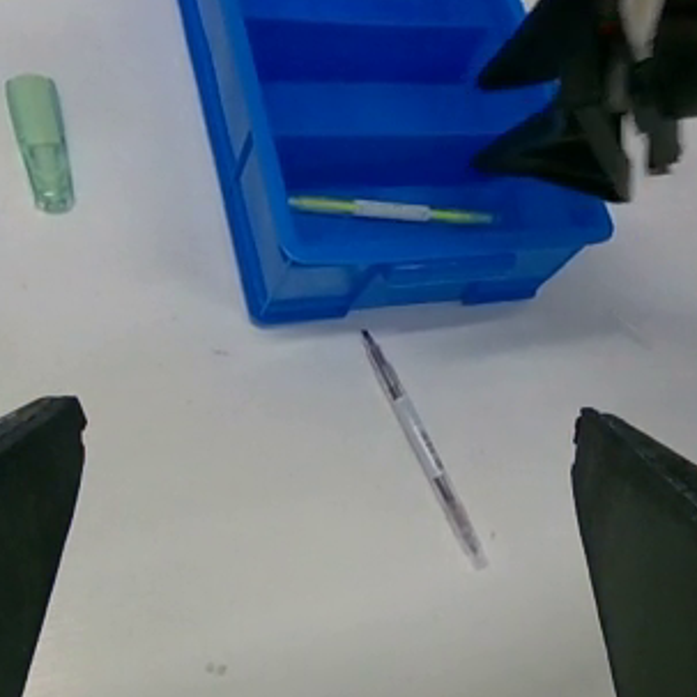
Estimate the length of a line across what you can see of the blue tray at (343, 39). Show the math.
True span ≈ 20.3 cm
Edge pixels: (196, 74), (517, 0)
Span in the image = √((517 − 196)² + (74 − 0)²) = 329 px
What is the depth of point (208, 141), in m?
0.541
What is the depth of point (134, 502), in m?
0.436
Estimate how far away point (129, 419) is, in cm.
45.2
